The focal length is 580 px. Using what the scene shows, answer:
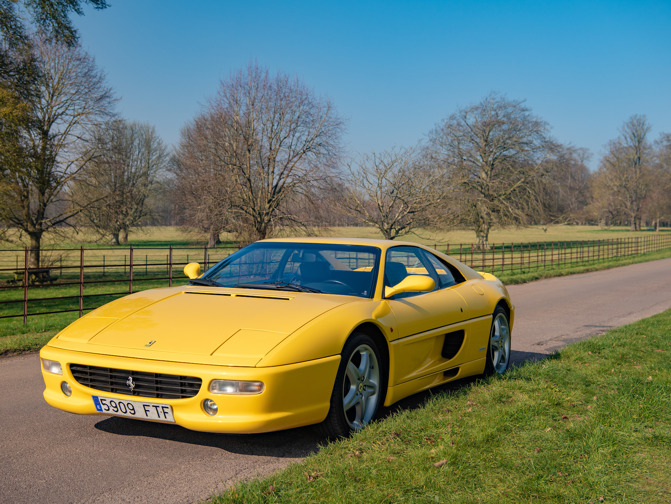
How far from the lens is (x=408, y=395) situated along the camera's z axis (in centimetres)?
469

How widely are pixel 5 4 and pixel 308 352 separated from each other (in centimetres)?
1876

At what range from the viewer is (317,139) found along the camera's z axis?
28559 mm

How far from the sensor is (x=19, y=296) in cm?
2248

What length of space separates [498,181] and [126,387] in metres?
40.0

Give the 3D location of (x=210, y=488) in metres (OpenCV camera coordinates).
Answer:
(-0.71, 1.34, 3.26)

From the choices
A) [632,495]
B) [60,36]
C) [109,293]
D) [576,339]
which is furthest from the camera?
[60,36]

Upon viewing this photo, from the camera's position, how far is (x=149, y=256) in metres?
45.0

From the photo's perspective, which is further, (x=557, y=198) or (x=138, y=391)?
(x=557, y=198)

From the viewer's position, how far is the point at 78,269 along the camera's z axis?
108ft

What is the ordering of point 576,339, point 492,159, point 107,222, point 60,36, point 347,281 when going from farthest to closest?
point 492,159 → point 107,222 → point 60,36 → point 576,339 → point 347,281

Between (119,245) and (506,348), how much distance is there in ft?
162

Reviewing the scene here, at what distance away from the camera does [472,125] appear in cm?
4153

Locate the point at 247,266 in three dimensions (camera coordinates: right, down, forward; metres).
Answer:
(-0.83, 0.14, 5.38)

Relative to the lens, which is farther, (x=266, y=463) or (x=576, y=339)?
(x=576, y=339)

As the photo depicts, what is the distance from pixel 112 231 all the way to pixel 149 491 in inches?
1062

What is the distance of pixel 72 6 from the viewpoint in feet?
55.4

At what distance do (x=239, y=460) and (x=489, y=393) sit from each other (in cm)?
247

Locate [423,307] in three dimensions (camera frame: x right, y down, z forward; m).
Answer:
(0.75, 0.47, 4.91)

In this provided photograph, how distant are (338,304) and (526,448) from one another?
161cm

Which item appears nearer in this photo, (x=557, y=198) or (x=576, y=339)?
(x=576, y=339)

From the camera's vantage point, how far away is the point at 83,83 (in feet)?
87.8

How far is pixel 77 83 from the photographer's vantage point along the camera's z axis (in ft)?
87.5
